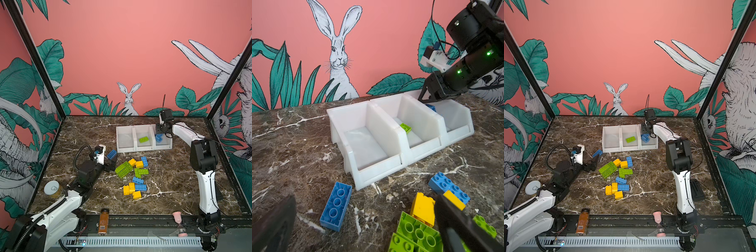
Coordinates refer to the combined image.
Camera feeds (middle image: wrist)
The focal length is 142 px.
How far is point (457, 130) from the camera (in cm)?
37.2
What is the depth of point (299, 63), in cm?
46.3
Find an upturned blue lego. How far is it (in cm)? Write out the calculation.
Location: (336, 206)
Opposite edges: (326, 202), (346, 209)
Size in the image = √((346 - 326)² + (209 - 202)²) = 21 px
True size ≈ 3.6 cm
Depth = focal length · true size / size in the image = 142 · 3.6 / 21 = 24.3 cm
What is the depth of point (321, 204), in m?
0.256
